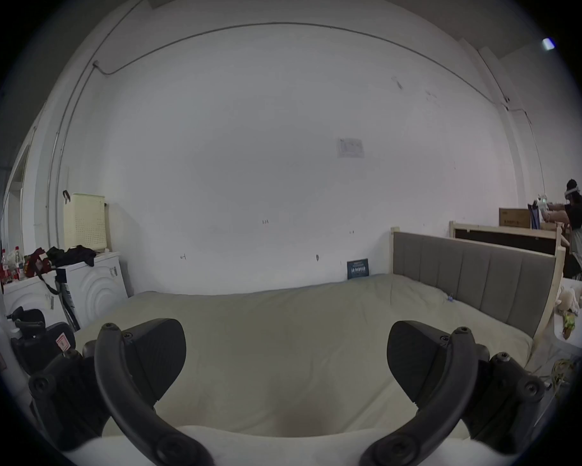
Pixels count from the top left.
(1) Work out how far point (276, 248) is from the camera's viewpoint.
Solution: Around 1.23 m.
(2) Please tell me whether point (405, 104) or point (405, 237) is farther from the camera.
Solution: Point (405, 104).
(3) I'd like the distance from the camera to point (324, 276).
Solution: Around 1.27 m.
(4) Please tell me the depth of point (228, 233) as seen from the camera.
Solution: Around 1.19 m.
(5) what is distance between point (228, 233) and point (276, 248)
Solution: Around 0.35 m.
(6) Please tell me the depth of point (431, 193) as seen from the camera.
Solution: Around 1.33 m.
